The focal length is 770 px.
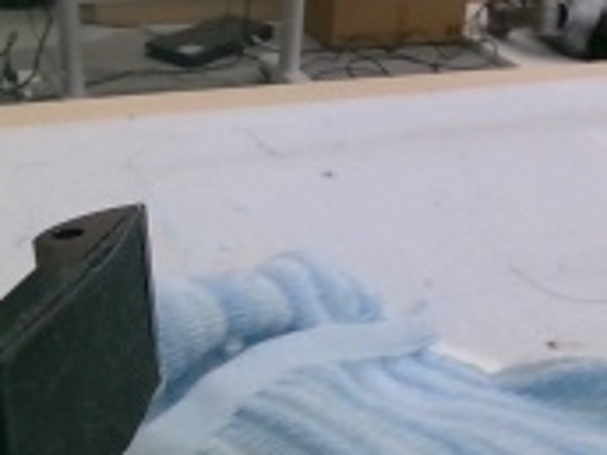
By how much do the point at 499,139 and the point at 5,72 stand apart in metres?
1.816

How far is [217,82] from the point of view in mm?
2131

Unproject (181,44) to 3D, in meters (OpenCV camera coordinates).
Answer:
(-0.355, -0.546, 2.297)

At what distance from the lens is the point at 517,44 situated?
258.7cm

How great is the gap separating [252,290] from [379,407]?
0.141 ft

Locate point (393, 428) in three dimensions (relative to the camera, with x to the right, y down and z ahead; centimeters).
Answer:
(1.8, 3.9, 15.0)

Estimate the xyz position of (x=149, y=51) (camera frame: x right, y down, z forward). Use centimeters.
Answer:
(-44.5, -52.0, 228.2)

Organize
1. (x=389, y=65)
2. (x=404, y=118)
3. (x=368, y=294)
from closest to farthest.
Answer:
(x=368, y=294) < (x=404, y=118) < (x=389, y=65)

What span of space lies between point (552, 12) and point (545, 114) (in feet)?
7.159

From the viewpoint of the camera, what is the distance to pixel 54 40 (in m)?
2.243

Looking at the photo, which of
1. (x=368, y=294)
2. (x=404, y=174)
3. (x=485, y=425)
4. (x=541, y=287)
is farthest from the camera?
(x=404, y=174)

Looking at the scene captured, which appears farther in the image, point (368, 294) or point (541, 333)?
point (541, 333)

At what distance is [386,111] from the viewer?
474 millimetres

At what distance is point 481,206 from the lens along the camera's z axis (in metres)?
0.376

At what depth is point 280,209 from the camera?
1.185 ft

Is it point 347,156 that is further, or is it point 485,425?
point 347,156

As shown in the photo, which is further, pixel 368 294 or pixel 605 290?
pixel 605 290

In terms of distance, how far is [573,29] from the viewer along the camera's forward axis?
96.37 inches

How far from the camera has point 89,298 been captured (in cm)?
8.1

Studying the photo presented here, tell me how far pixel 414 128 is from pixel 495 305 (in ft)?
0.566

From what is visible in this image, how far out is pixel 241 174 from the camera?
15.29 inches

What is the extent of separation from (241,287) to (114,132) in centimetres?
26.1

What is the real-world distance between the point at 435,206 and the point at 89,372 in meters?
0.306
